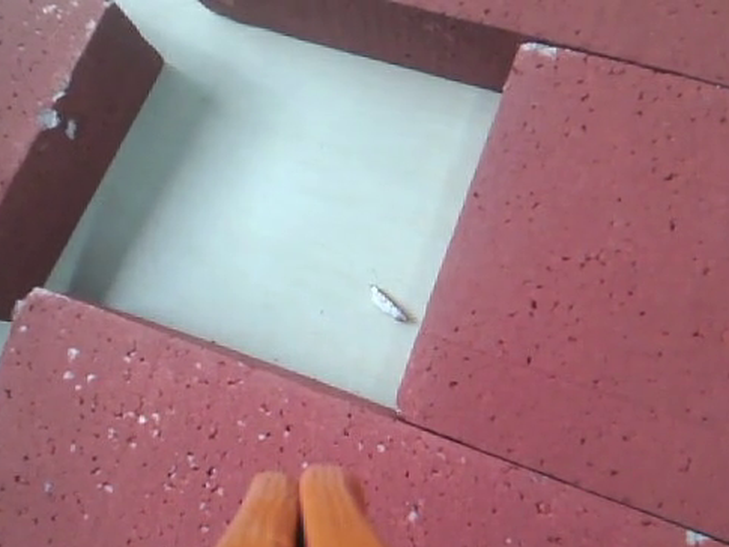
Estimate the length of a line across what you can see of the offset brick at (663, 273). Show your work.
True size ≈ 11.6 cm
Edge pixels: (589, 487), (727, 91)
Apparent size = √((727 − 589)² + (487 − 91)²) = 419 px
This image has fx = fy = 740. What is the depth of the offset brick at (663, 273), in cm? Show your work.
Distance from the camera = focal length × true size / apparent size = 740 × 11.6 / 419 = 20.5 cm
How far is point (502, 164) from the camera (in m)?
0.217
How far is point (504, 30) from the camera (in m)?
0.222
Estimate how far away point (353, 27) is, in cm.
25.8
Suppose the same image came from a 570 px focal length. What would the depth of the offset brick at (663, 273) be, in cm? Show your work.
Distance from the camera = focal length × true size / apparent size = 570 × 11.6 / 419 = 15.8 cm
